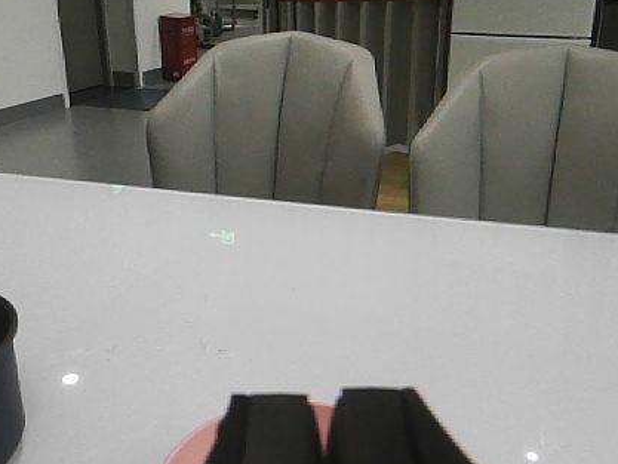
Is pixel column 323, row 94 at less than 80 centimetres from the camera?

No

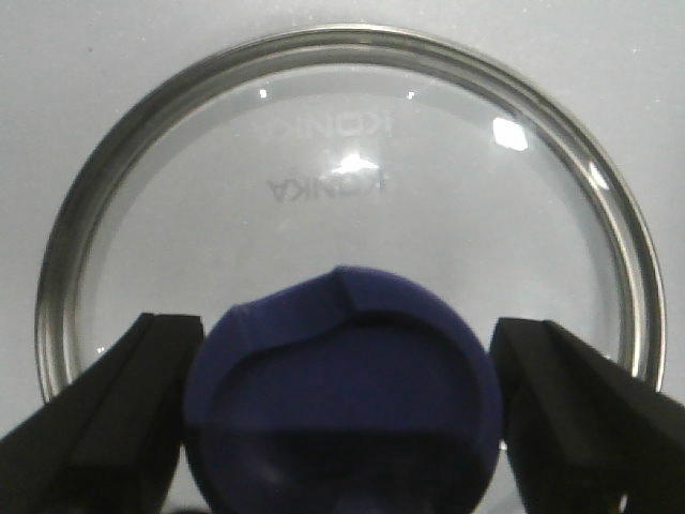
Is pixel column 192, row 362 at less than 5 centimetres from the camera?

No

